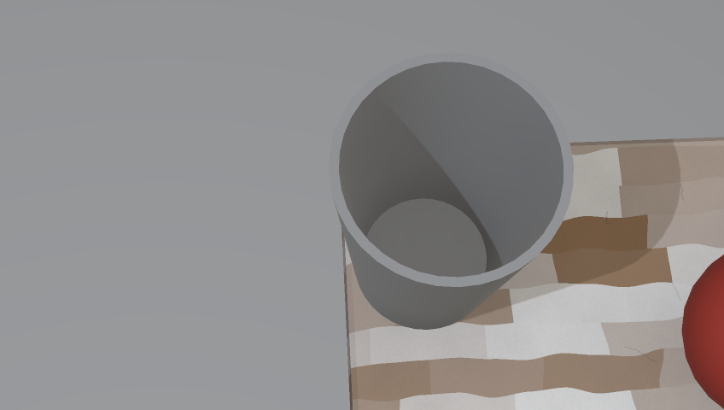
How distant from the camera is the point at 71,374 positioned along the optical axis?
1.48 metres

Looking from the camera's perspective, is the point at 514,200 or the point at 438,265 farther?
the point at 438,265

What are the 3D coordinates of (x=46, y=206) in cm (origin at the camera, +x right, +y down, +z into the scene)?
(-29.9, 0.1, 152.7)

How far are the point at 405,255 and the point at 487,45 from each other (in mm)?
1027

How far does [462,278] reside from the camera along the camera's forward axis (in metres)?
0.47

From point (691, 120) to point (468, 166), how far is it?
3.484ft

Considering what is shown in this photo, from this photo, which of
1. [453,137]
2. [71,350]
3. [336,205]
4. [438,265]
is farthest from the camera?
[71,350]

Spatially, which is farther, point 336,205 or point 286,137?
point 286,137

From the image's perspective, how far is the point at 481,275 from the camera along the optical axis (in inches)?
18.42

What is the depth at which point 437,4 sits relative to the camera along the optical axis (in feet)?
5.24

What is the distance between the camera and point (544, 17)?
62.93 inches

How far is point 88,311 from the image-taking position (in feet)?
4.92

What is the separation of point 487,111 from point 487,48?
3.565ft

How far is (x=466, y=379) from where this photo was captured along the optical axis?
574 mm

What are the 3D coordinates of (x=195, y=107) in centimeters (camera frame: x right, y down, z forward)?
(-16.2, -9.5, 156.0)

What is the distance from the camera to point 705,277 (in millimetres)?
549

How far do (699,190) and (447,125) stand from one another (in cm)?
12.1
